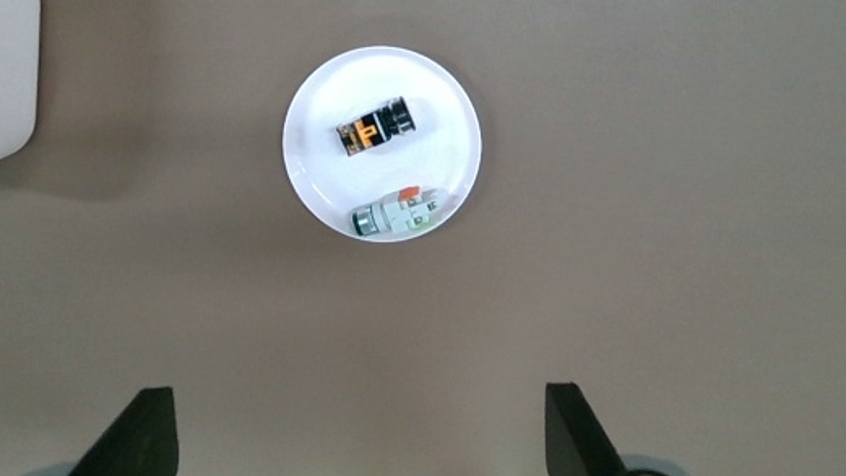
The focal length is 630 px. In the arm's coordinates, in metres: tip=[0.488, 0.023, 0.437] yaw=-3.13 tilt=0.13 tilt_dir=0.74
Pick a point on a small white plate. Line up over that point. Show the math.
Small white plate: pixel (439, 153)
Spot straight below the gripper: (431, 138)
Gap right in the image ≈ 0.008 m
Gap up in the image ≈ -0.014 m
Image right, in the arm's axes = (cos(yaw), sin(yaw)) = (cos(-3.13), sin(-3.13)) = (-1.000, -0.012)
Image up, in the arm's axes = (-sin(yaw), cos(yaw)) = (0.012, -1.000)
Move = gap right · image right + gap up · image up = 0.008 · (-1.000, -0.012) + (-0.014) · (0.012, -1.000) = (-0.008, 0.014) m
Goal = tip + move = (0.488, 0.023) + (-0.008, 0.014) = (0.480, 0.037) m
Distance to move = √((-0.008)² + 0.014²) = 0.016 m
Lined up before the move (within 0.02 m)? 0.016 < 0.02, so yes
